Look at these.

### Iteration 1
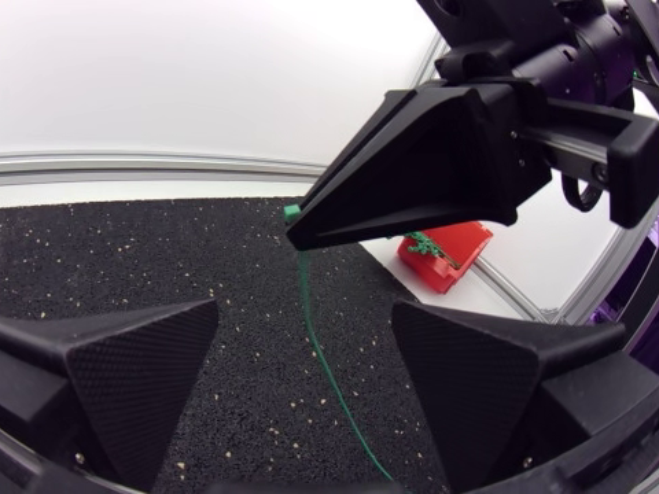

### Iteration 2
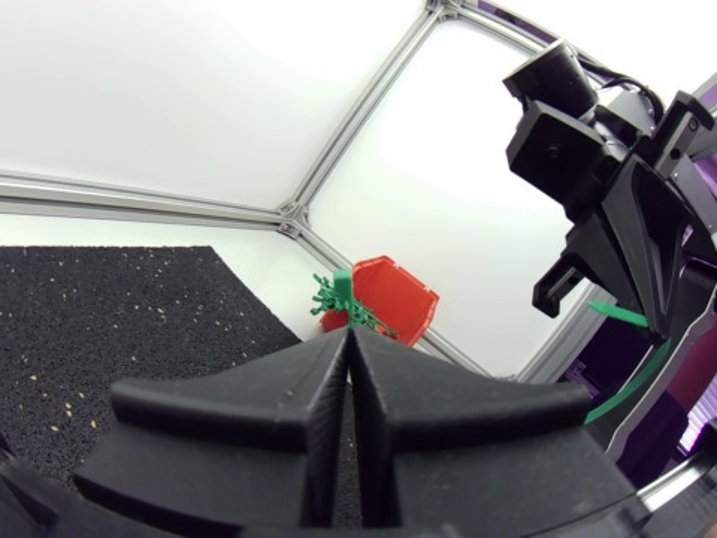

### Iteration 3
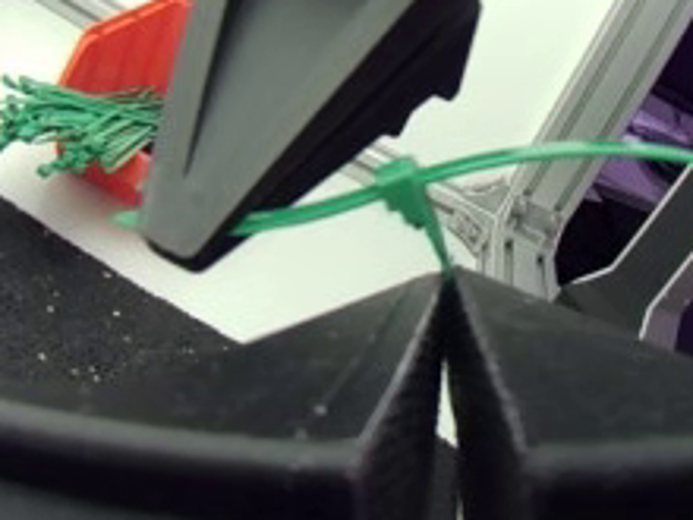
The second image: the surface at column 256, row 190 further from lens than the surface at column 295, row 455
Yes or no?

Yes.

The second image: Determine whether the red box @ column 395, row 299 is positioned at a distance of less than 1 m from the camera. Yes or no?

Yes.

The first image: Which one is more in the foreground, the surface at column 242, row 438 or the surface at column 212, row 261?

The surface at column 242, row 438, it seems.

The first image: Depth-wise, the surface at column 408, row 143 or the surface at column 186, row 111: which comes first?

the surface at column 408, row 143

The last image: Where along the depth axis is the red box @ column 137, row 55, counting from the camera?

I'd estimate 0.64 m.

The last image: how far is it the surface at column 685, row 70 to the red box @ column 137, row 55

~1.56 m

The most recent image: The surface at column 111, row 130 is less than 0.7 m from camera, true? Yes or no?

Yes.

